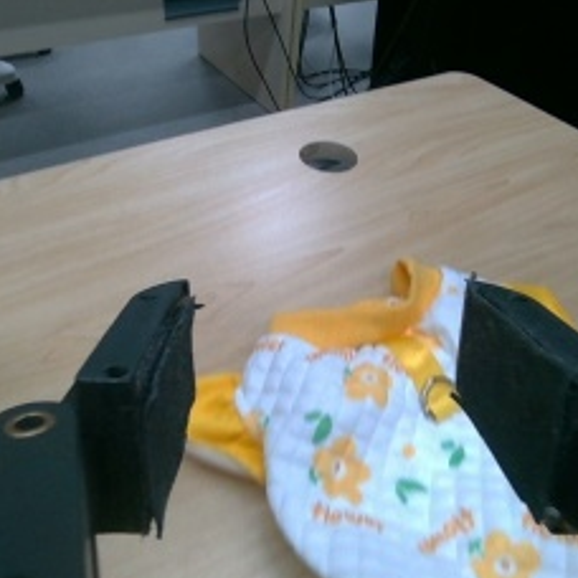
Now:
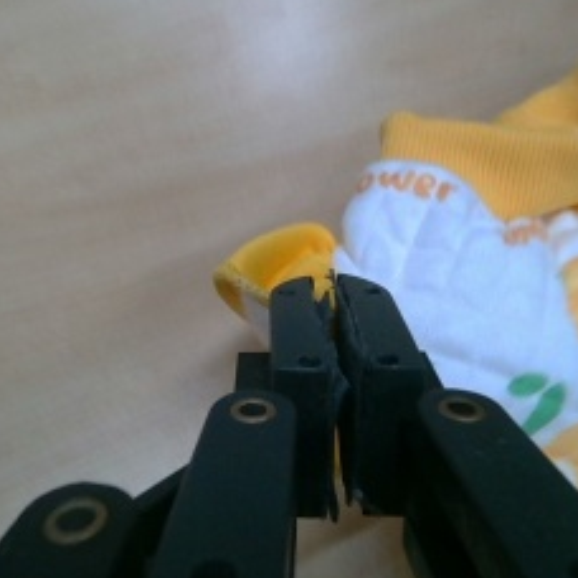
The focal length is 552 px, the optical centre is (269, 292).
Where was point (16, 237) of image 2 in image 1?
hidden
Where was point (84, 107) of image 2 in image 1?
hidden
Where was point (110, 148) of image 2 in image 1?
hidden
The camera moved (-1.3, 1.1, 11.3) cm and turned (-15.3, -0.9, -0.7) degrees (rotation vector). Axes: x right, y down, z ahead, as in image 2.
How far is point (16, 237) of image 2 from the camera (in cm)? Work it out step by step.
Match in image 1: hidden, so can't triangulate
Estimated depth: about 16.8 cm
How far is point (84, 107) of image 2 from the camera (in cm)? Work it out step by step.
Match in image 1: hidden, so can't triangulate
Estimated depth: about 19.7 cm
